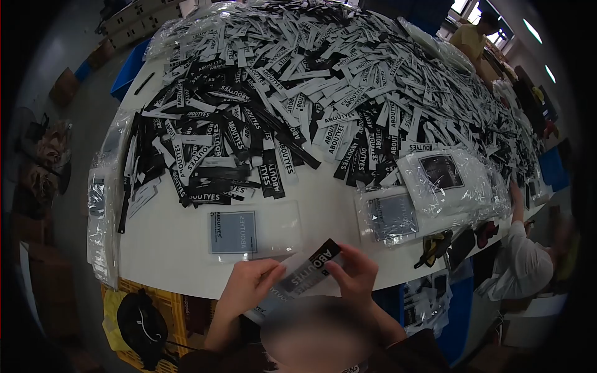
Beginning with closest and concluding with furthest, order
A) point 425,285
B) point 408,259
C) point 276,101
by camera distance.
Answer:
1. point 408,259
2. point 276,101
3. point 425,285

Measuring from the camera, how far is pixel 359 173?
0.41m

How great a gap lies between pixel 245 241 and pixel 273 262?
0.11 metres

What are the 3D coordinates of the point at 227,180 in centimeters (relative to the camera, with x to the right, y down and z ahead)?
(-14.2, -1.2, 38.3)

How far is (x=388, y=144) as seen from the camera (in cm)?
42.1

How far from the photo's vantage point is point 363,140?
44.4cm

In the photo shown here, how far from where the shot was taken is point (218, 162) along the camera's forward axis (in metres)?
0.39

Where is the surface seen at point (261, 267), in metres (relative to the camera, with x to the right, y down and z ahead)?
(-0.049, 0.118, 0.256)

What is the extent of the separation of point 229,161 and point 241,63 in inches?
11.17

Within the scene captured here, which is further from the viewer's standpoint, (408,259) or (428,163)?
(408,259)

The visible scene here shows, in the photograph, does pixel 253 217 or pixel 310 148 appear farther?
pixel 310 148

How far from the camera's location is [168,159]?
37.6 cm

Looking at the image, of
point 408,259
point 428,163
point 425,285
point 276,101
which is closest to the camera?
point 428,163

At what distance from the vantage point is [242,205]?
15.16 inches

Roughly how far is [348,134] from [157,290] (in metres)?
0.68

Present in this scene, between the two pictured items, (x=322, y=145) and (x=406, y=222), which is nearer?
(x=406, y=222)

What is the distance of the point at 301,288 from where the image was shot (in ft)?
0.92

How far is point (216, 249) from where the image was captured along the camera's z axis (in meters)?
0.35

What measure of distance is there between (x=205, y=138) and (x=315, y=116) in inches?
10.82

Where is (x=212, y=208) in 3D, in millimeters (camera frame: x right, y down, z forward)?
(-176, 48, 375)

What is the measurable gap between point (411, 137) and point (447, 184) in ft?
0.52

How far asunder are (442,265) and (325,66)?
2.112ft

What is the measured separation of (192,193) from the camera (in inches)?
14.69
